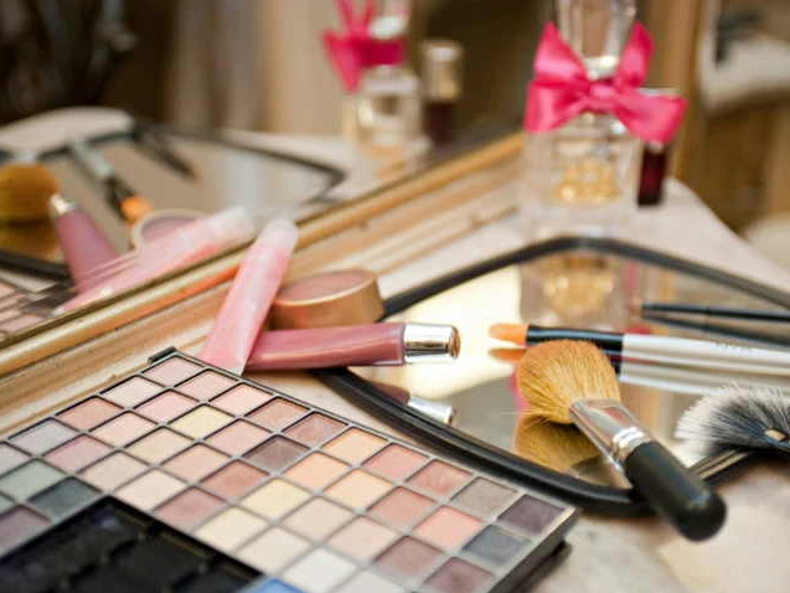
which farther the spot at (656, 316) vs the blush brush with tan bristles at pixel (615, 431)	The spot at (656, 316).
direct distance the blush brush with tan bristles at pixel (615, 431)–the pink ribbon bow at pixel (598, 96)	25.5 centimeters.
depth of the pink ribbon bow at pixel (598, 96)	69.8 centimeters.
